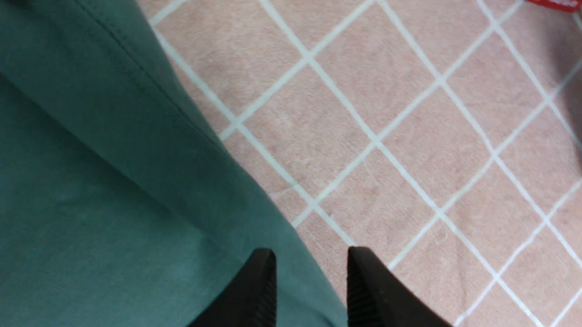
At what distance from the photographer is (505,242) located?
0.201m

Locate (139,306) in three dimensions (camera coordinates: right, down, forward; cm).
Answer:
(-5.6, 4.7, 14.4)

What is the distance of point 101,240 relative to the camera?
0.138 metres

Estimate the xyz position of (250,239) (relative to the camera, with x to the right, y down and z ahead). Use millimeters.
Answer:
(-18, 26, 154)

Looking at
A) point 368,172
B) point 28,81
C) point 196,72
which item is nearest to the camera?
point 28,81

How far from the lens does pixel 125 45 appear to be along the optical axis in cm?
13.5

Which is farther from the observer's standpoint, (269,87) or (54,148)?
(269,87)

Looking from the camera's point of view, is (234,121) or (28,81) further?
(234,121)

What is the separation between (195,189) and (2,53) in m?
0.072

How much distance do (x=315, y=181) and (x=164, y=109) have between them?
0.066 metres

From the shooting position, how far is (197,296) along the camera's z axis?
15.0 cm

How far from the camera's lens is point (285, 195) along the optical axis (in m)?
0.169

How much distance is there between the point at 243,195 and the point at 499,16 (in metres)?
0.142

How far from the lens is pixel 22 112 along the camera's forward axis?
5.08 inches

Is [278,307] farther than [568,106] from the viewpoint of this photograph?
No

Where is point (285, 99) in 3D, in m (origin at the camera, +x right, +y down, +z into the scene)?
(-0.006, -0.029, 0.165)

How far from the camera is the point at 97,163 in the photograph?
0.449 feet

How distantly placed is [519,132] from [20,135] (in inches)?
8.04

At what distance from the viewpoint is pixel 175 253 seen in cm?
14.6

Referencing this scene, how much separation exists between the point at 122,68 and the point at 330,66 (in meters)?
0.079

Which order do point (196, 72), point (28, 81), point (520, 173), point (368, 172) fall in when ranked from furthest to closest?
1. point (520, 173)
2. point (368, 172)
3. point (196, 72)
4. point (28, 81)

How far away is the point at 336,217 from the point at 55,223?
4.07 inches

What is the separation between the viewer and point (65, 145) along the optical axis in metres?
0.133
